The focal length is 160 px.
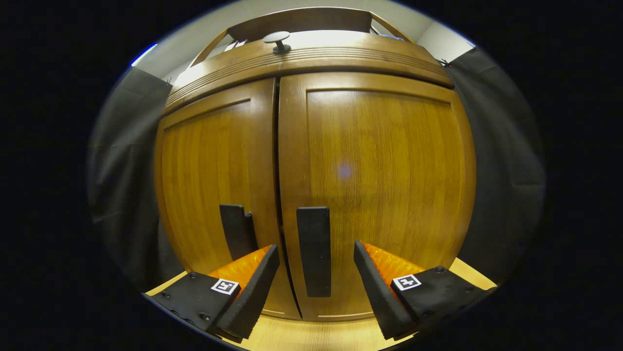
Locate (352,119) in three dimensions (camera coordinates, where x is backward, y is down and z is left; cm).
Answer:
(-16.4, -7.8, -4.6)

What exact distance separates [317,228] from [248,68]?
0.260 metres

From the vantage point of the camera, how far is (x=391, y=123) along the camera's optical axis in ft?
0.523

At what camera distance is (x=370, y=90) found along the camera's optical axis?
0.158 m

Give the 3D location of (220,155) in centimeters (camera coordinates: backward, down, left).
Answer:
(-18.5, -3.6, 12.6)

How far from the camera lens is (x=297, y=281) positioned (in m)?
0.187

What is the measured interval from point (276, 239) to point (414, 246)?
192 mm

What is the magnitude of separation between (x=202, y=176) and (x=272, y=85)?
178 mm

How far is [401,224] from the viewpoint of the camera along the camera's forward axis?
0.168m

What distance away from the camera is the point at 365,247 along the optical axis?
0.128 meters

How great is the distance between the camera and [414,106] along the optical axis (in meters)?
0.153

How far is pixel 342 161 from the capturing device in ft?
0.558

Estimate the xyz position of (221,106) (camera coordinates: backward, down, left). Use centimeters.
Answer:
(-17.8, -12.2, 13.3)

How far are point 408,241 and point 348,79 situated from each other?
0.834 feet

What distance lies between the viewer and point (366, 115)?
162 millimetres

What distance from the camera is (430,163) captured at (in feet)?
0.514

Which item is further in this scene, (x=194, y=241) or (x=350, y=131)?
(x=194, y=241)

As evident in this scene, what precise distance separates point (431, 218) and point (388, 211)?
0.072m

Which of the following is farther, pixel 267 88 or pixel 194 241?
pixel 194 241

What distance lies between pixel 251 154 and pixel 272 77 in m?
0.129
